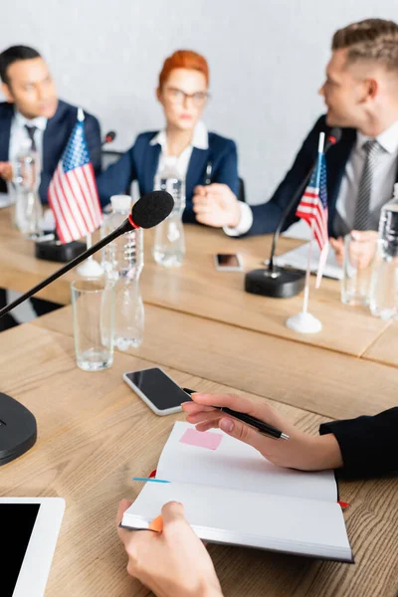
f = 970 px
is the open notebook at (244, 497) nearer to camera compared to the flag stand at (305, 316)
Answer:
Yes
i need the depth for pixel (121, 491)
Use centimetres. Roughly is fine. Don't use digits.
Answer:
One hundred centimetres
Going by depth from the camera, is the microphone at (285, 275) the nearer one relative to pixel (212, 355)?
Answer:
No
